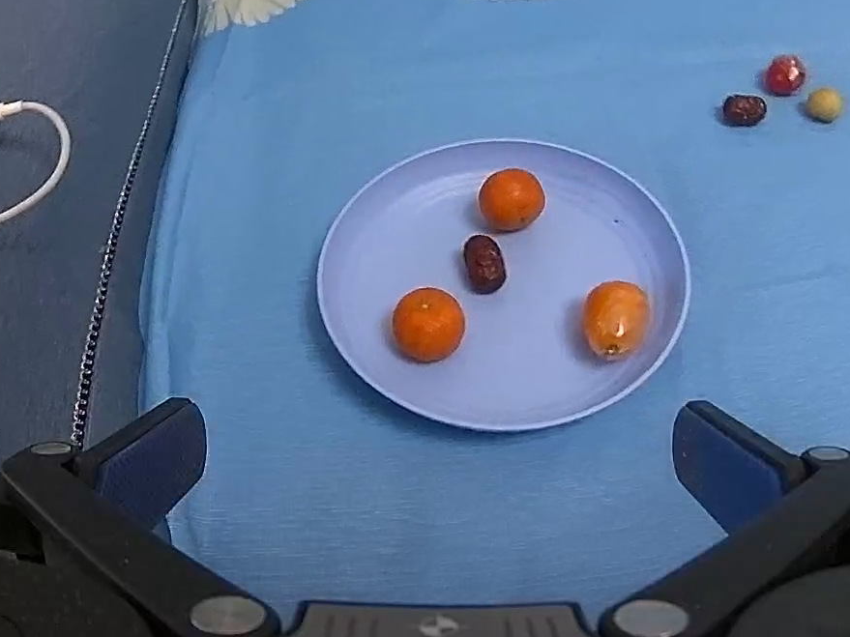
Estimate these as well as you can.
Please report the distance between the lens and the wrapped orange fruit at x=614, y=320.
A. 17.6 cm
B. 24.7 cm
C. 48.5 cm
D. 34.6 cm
D.

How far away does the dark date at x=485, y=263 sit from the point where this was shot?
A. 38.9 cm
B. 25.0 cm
A.

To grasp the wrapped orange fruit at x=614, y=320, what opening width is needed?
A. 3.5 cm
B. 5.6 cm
A.

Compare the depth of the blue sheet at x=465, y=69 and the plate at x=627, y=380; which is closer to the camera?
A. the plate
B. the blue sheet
A.

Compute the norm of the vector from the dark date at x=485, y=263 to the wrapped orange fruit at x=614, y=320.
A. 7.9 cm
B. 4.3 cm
A.

